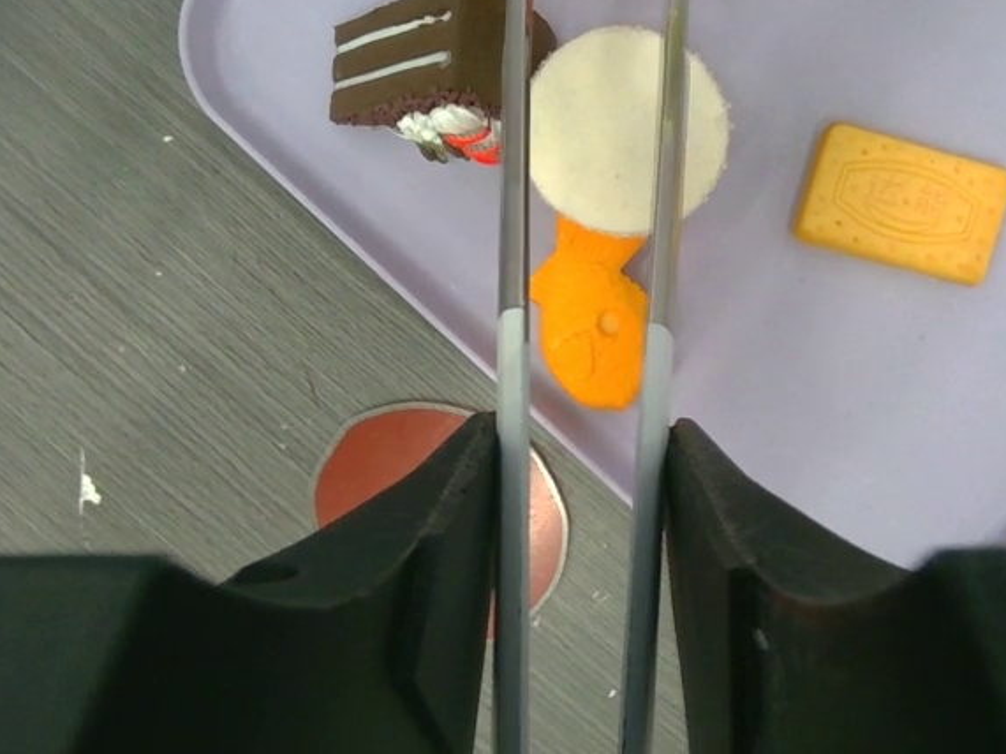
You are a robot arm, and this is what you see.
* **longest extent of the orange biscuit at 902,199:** 5.6 cm
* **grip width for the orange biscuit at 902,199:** 3.5 cm
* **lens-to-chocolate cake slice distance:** 20.4 cm
